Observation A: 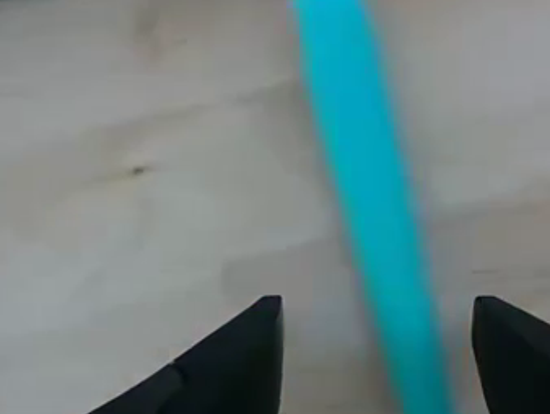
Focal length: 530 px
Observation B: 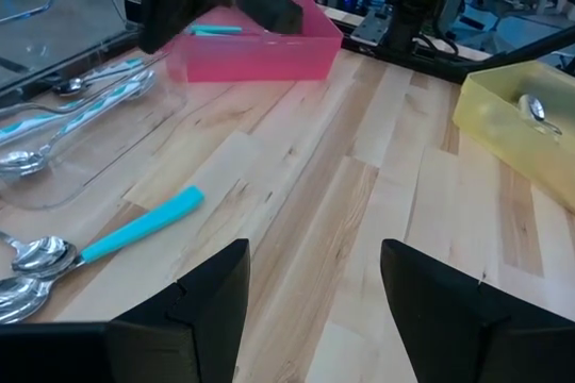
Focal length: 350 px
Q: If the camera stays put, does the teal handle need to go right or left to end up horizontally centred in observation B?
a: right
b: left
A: a
